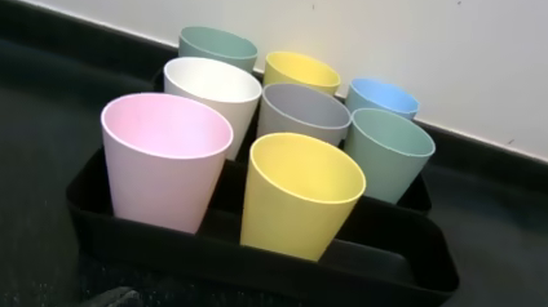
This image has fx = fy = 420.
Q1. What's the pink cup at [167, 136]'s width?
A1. 6.8 centimeters or so.

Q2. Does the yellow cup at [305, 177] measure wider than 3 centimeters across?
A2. yes

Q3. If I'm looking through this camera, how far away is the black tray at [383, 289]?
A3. 30.2 centimeters, roughly.

